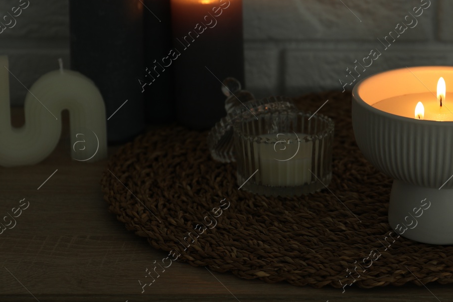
Judging from the image, how far is the short dark pillar candle @ (205, 49) from the ribbed glass votive holder @ (283, 153)? I need it in centimeters. Leave out the unit.
13.4
Looking at the picture, what's the actual width of the ribbed glass votive holder @ (283, 153)? I need it in centimeters. Leave out the unit.
7.0
